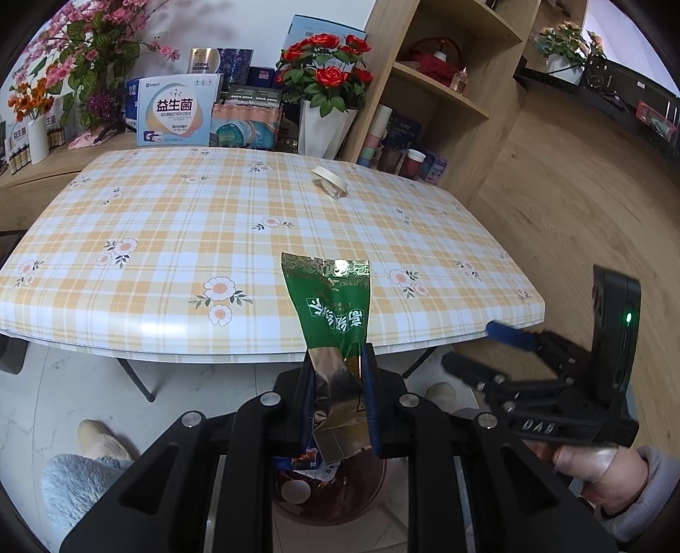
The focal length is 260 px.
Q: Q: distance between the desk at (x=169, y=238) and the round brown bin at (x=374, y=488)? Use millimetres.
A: Approx. 544 millimetres.
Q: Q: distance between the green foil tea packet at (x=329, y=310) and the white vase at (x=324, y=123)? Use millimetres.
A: Approx. 708 millimetres.
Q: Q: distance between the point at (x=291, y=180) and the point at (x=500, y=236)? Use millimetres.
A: Approx. 744 millimetres.
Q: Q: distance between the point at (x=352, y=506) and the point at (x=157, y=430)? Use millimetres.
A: Approx. 524 millimetres.
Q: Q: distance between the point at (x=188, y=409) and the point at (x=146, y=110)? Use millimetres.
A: Approx. 891 millimetres.
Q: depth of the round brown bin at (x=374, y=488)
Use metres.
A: Approx. 0.368 metres.
